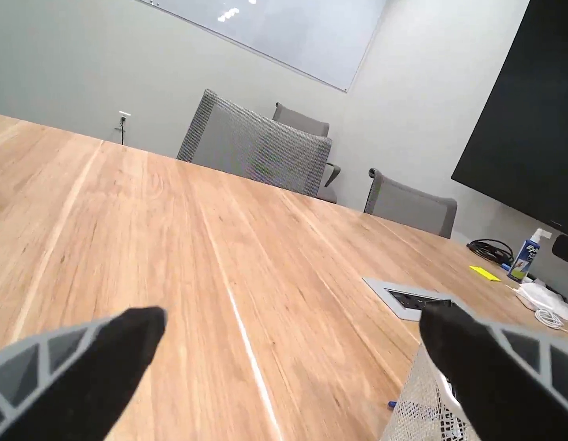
depth of the spot at pixel <264, 84>
Measure in cm. Reply in plain English.
About 261 cm from the camera.

If I'm looking through this camera, how far away is the spot at pixel <512, 159>? Measure in cm. Reply in plain English.
I'd say 137 cm.

Compute the norm of the vector from the spot at pixel <379, 146> to the spot at pixel <118, 20>. Measure in cm. Reply in plain English.
Estimated: 178 cm.

Assess if the spot at pixel <121, 265> is at a larger distance from the camera than the spot at pixel <13, 60>. Yes or no?
No.

Does the spot at pixel <379, 146> lie beyond 300 cm of the camera? Yes or no?
No.

